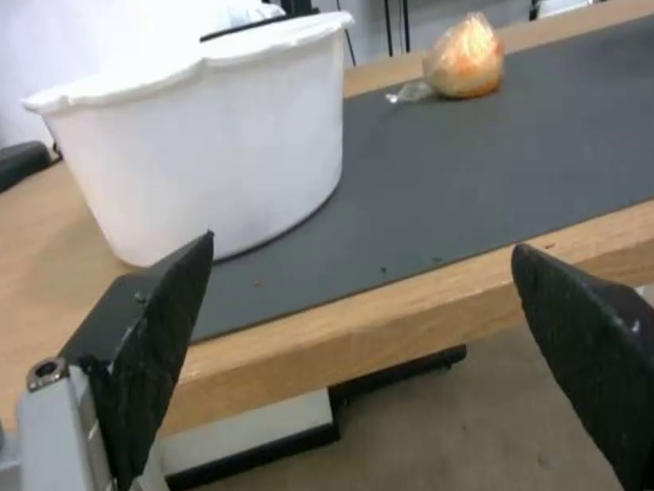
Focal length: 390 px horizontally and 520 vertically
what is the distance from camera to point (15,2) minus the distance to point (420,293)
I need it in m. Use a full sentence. The front-to-back separation from point (420,293) back to point (15,2) is 0.503 metres.
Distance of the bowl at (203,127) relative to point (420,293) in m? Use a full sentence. The segment joining point (420,293) and the bowl at (203,127) has a length of 0.135 metres.
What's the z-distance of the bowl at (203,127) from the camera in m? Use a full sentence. Looking through the camera, the bowl at (203,127) is about 0.217 metres away.
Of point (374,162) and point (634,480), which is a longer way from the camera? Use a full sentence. Measured from the camera, the farther of point (374,162) and point (634,480) is point (374,162).
